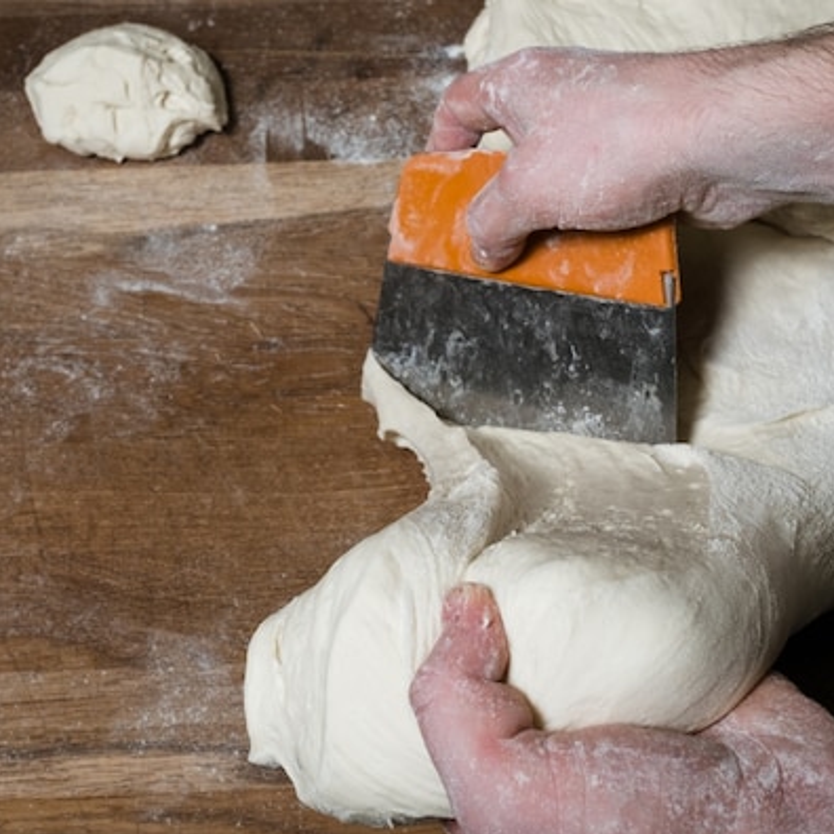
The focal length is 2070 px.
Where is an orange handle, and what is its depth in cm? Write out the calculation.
Location: (544, 251)
Opposite edges: (396, 201), (679, 283)
Apparent span = sqrt((679 - 396)^2 + (283 - 201)^2) = 295 px
Physical span: about 11.0 cm
Distance = focal length * physical span / apparent span = 2070 * 11.0 / 295 = 77.2 cm
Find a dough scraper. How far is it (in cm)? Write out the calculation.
Location: (527, 316)
Opposite edges: (388, 251), (674, 386)
Apparent span = sqrt((674 - 388)^2 + (386 - 251)^2) = 316 px
Physical span: about 12.1 cm
Distance = focal length * physical span / apparent span = 2070 * 12.1 / 316 = 79.3 cm
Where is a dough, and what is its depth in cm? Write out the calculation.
Location: (127, 93)
Opposite edges: (26, 93), (224, 93)
Apparent span = 224 - 26 = 198 px
Physical span: about 9.2 cm
Distance = focal length * physical span / apparent span = 2070 * 9.2 / 198 = 96.2 cm
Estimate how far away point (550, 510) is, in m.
0.76
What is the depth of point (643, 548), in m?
0.72
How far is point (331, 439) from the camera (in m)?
0.91
